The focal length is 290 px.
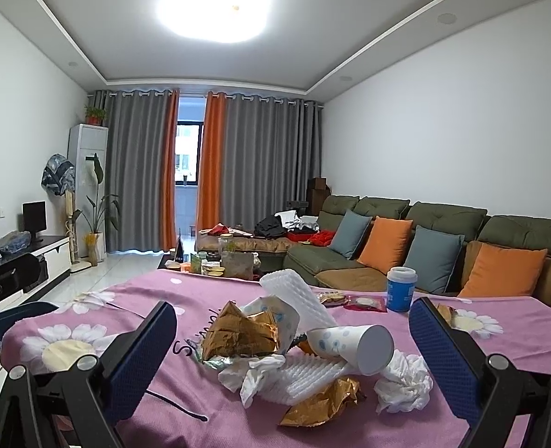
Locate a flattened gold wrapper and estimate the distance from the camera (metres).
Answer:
(322, 403), 0.237 metres

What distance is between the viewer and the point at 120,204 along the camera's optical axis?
3787mm

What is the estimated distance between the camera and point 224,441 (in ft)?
0.641

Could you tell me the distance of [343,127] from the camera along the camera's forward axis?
3.804 meters

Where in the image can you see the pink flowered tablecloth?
[522,358]

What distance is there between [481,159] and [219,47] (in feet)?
9.393

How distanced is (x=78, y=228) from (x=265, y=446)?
12.529ft

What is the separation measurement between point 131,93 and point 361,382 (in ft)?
14.921

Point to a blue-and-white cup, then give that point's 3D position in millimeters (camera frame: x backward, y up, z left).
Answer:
(400, 289), at (-496, -125, -235)

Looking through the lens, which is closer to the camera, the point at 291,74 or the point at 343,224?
the point at 343,224

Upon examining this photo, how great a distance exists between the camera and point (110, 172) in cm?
366.8

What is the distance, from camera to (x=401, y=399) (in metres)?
0.231

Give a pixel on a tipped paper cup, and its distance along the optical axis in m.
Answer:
(354, 347), 0.262 m

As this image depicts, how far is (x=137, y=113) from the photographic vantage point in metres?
3.672

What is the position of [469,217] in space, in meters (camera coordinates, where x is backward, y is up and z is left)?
(-1.718, 0.051, -1.386)

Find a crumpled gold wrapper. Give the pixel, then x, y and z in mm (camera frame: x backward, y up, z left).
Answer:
(238, 335), at (-294, -121, 41)

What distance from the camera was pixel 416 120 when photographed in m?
2.419

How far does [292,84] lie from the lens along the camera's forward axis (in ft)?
12.630

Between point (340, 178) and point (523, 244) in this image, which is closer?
point (523, 244)

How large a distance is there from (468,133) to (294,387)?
7.700ft

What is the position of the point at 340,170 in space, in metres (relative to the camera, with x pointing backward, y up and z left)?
(-3.881, 0.749, -0.910)

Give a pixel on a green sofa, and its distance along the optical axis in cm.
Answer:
(449, 218), 187.7 cm

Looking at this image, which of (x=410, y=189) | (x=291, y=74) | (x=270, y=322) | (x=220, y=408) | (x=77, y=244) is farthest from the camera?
(x=291, y=74)
